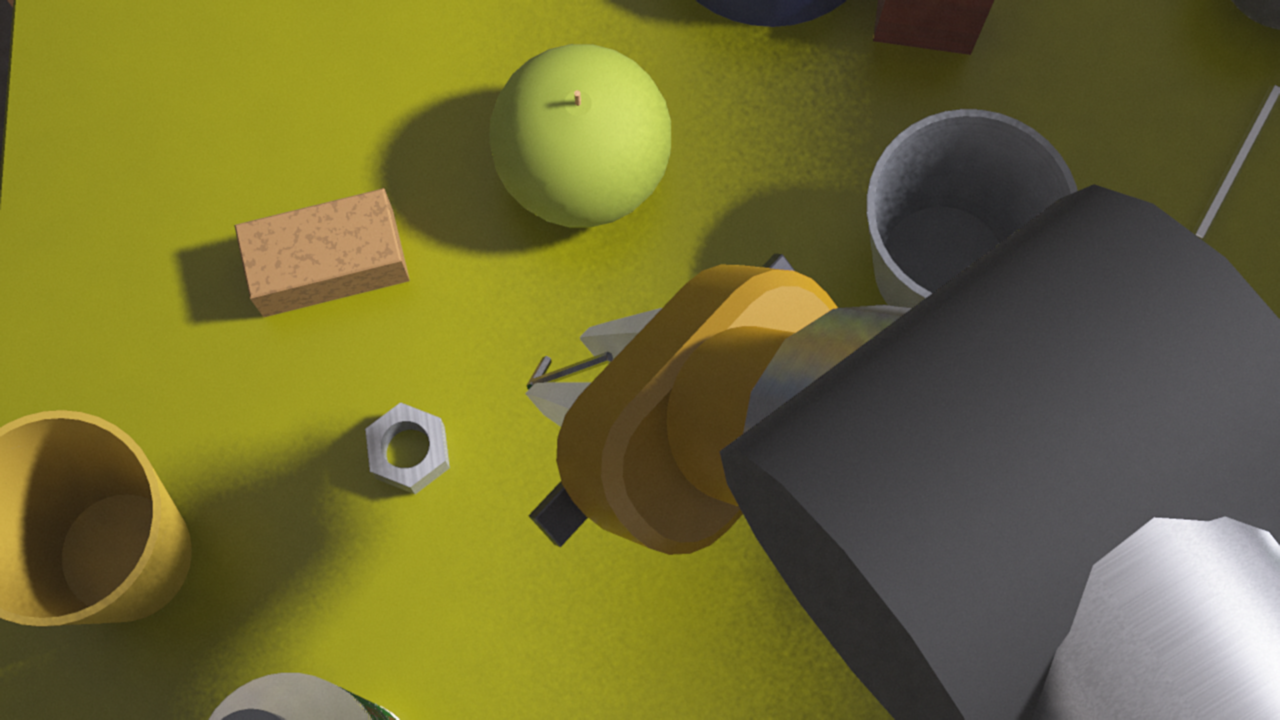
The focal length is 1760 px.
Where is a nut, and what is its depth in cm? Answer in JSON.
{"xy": [398, 424], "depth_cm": 75.3}
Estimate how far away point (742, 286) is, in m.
0.554
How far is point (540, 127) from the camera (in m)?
0.728
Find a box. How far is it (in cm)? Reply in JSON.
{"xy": [321, 253], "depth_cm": 75.5}
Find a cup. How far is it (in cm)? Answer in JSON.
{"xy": [955, 197], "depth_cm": 78.0}
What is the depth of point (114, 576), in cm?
74.5
